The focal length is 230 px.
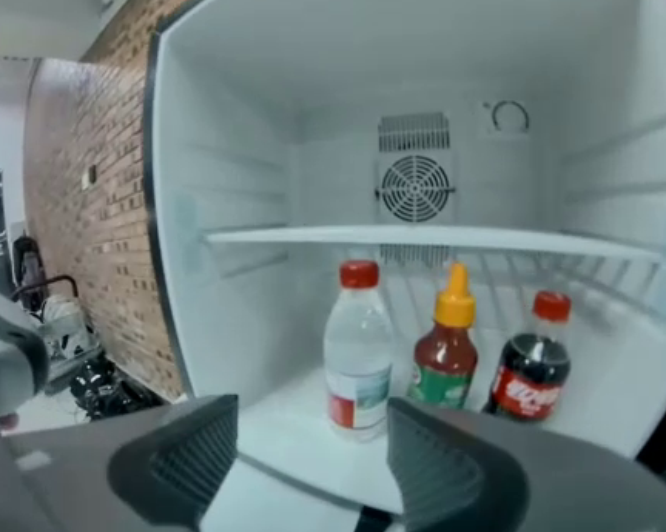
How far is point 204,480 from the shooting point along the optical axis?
5.3 centimetres

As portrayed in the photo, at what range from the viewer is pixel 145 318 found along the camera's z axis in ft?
2.96

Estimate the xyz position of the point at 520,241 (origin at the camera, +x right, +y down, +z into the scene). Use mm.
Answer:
(104, -15, 113)

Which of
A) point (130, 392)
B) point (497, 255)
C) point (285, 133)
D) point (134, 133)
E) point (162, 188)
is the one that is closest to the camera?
point (162, 188)

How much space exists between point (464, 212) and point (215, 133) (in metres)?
0.29

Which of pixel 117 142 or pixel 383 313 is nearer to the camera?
pixel 383 313

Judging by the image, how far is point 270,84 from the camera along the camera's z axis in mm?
236

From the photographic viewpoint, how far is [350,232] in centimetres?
14.7

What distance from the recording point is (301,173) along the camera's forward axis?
32.8 centimetres

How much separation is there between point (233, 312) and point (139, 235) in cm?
91.0

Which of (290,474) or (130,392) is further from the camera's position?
(130,392)

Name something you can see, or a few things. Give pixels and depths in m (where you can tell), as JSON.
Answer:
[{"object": "dark cola bottle", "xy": [534, 361]}, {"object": "yellow-tipped sauce bottle", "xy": [446, 343], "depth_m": 0.169}]

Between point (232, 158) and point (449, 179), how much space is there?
0.25m

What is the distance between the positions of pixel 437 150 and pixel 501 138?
81 millimetres

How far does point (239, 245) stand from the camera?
24.3 cm

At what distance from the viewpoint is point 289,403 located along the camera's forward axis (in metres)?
0.26

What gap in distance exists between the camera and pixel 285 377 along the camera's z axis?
0.994ft

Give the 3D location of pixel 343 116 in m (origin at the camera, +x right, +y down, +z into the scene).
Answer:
(0.017, -0.204, 0.294)
